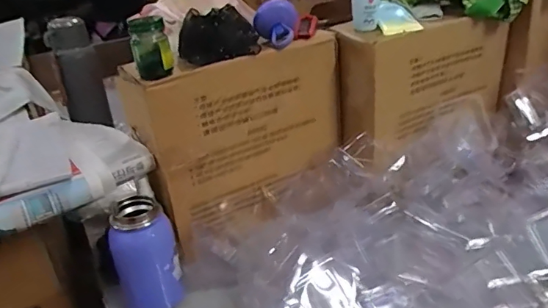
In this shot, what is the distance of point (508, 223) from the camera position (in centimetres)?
66.0

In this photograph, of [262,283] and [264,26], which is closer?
[262,283]

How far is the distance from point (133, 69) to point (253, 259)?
0.300 m

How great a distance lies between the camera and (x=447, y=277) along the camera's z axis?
57.4 cm

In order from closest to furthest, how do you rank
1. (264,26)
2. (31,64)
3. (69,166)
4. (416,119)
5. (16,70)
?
(69,166) < (264,26) < (416,119) < (16,70) < (31,64)

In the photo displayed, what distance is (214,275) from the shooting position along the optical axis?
0.637m

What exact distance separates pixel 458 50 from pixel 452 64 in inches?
0.90

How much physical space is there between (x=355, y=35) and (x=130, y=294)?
48.0 cm

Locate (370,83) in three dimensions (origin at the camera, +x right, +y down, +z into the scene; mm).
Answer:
(133, -97, 675)

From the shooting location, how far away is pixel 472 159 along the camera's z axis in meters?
0.704

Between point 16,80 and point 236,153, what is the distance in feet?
2.254

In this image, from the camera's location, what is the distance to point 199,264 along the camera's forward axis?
64.8 cm

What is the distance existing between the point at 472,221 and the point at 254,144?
0.322 metres

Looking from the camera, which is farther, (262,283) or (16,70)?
(16,70)

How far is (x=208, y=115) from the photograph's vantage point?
628 millimetres

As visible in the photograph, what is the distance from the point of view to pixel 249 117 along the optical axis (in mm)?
662

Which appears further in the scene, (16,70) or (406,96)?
(16,70)

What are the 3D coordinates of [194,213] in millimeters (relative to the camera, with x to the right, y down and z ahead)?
(-109, 82, 672)

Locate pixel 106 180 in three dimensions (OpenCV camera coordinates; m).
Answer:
(-0.209, 0.033, 0.614)

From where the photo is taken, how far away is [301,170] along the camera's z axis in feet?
2.440

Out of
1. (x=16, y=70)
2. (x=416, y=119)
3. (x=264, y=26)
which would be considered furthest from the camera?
(x=16, y=70)

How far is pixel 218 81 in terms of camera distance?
61.5 centimetres

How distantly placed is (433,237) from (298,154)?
23.0 centimetres
